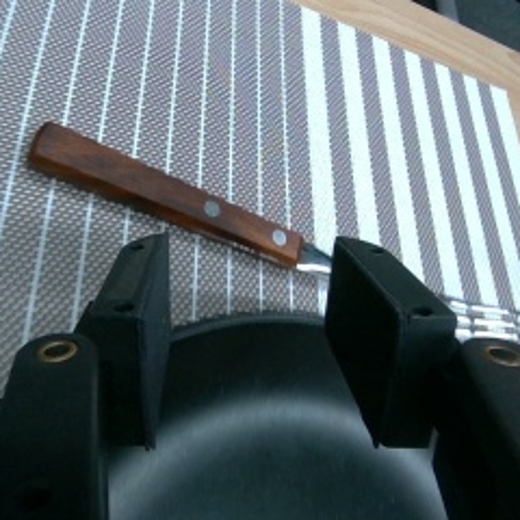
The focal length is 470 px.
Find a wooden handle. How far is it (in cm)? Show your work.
Location: (68, 157)
Endpoints: (33, 142), (299, 246)
Size in the image = √((299 − 33)² + (246 − 142)²) = 286 px
True size ≈ 9.7 cm
Distance from the camera = focal length × true size / size in the image = 470 × 9.7 / 286 = 15.9 cm
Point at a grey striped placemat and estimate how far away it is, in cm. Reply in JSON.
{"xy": [274, 105], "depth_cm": 20.8}
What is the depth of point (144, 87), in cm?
18.5
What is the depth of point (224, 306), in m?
0.16
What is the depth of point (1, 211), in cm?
14.7
